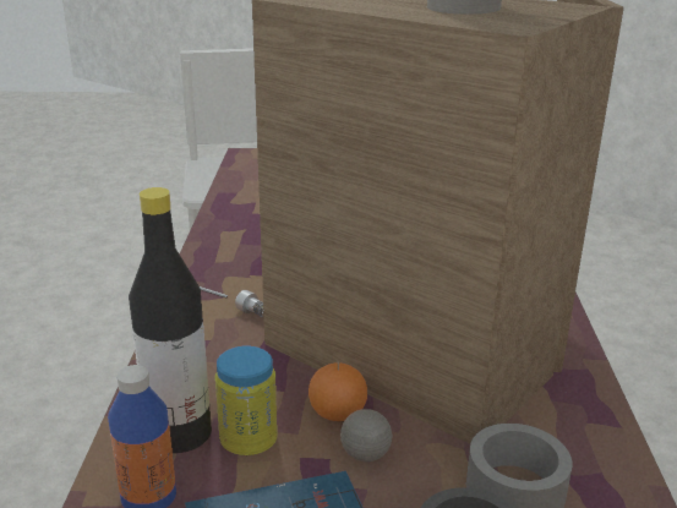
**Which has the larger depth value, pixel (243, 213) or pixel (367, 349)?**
Pixel (243, 213).

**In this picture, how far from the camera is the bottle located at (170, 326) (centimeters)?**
Roughly 81.2 centimetres.

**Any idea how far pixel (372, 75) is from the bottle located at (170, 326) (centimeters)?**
Roughly 33.0 centimetres.

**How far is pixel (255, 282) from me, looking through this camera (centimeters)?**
Roughly 124.5 centimetres.

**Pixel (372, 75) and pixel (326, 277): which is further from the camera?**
Pixel (326, 277).

